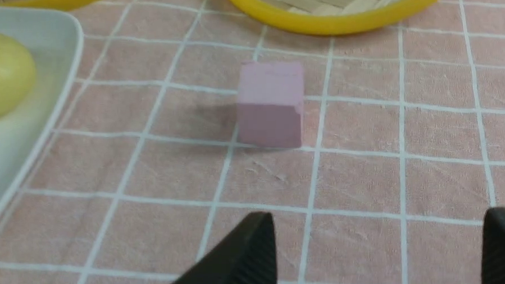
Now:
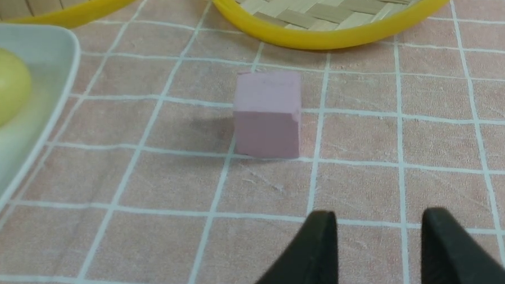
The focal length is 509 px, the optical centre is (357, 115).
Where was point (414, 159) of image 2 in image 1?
[415, 149]
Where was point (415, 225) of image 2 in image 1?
[415, 217]
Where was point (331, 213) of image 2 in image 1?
on the gripper
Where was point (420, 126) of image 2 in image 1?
[422, 115]
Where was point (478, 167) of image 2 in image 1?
[479, 157]
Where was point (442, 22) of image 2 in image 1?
[448, 5]
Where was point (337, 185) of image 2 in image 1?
[338, 175]
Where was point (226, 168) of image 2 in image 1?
[229, 157]
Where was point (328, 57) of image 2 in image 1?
[331, 41]
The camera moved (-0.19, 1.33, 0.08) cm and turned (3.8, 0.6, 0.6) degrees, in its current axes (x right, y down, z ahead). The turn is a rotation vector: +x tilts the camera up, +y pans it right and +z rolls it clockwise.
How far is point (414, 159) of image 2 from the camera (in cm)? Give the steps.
Match in image 1: (415, 149)
Lens distortion: small
Corrected for the turn = (415, 149) rotated by (-3.8, -0.6, -0.6) degrees = (411, 182)
Parallax in y = 182 - 159 = 23 px
Pixels from centre = 182 - 115 = 67 px
Depth = (focal length * move down - pixels from centre * move ahead) / parallax = (509 * 1.33 - 67 * 0.08) / 23 = (676.97 - 5.36) / 23 = 671.61 / 23 = 29.2 cm
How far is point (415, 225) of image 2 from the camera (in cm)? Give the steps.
Match in image 1: (415, 217)
Lens distortion: small
Corrected for the turn = (415, 217) rotated by (-3.8, -0.6, -0.6) degrees = (412, 252)
Parallax in y = 252 - 225 = 27 px
Pixels from centre = 252 - 115 = 137 px
Depth = (focal length * move down - pixels from centre * move ahead) / parallax = (509 * 1.33 - 137 * 0.08) / 27 = (676.97 - 10.96) / 27 = 666.01 / 27 = 24.7 cm
